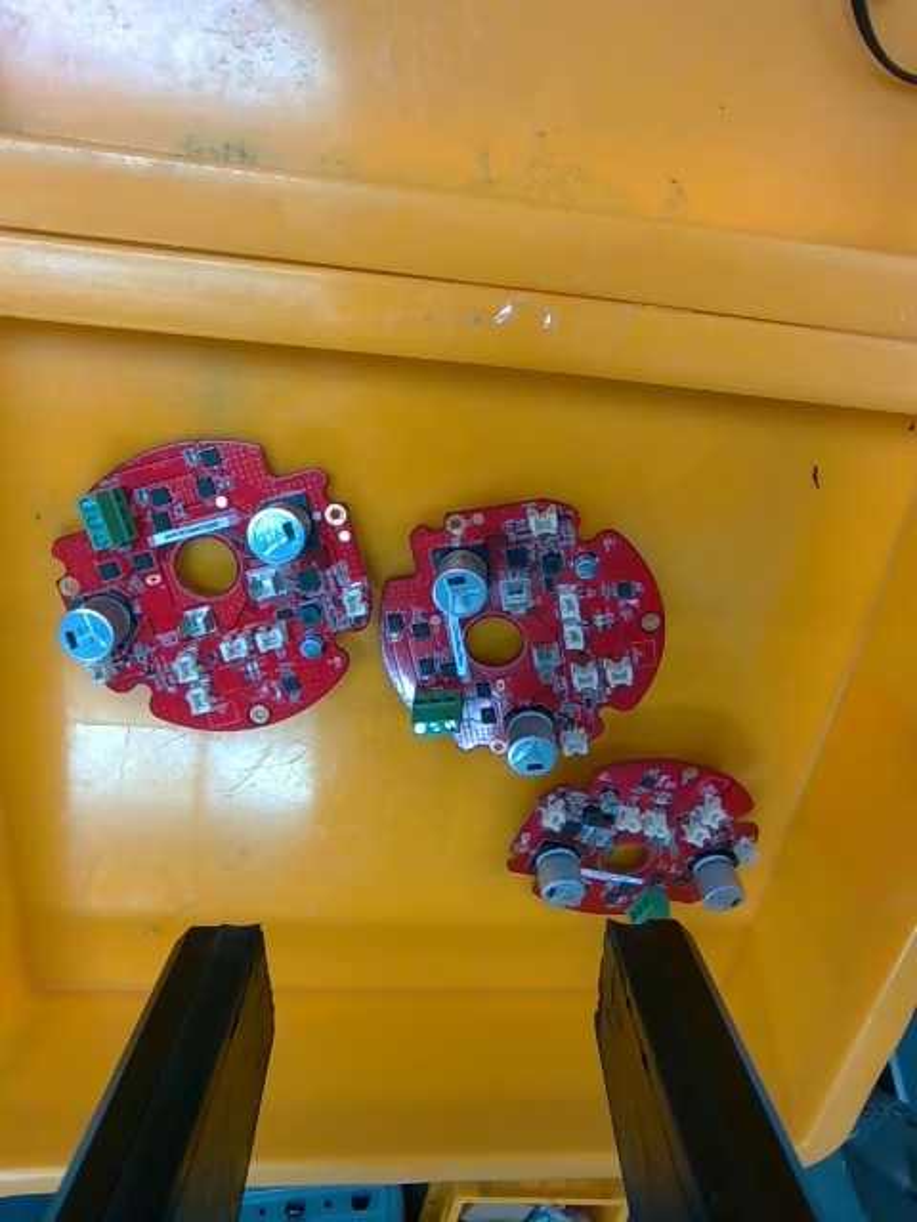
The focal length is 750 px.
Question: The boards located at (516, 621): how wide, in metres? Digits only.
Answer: 0.092

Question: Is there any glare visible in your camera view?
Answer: Yes, bright reflections show on the shiny surface, such as at the top left and lower left.

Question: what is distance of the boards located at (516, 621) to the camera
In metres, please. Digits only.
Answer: 0.242

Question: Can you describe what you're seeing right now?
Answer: I see three red circuit boards fitted with electronic components in a yellow-orange bin, with two dark gripper fingers reaching in from the bottom of the view.

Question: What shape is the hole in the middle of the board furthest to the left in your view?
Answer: The hole is round.

